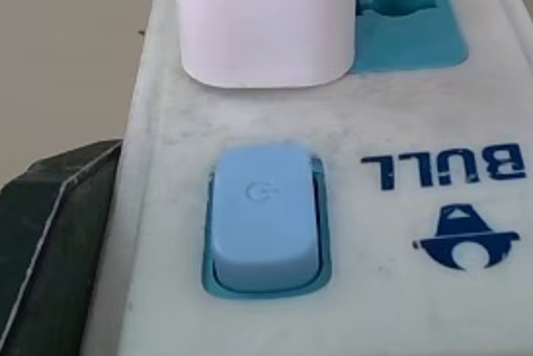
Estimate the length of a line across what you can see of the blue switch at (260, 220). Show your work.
Real size ≈ 1.1 cm
Opposite edges: (207, 220), (321, 220)
Apparent size = 321 - 207 = 114 px
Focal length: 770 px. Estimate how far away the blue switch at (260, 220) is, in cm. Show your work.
Distance from the camera = focal length · real size / apparent size = 770 · 1.1 / 114 = 7.4 cm
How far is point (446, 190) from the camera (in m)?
0.082
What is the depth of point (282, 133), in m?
0.090
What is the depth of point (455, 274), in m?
0.074
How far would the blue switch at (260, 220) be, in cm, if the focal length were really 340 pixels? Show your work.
Distance from the camera = focal length · real size / apparent size = 340 · 1.1 / 114 = 3.3 cm
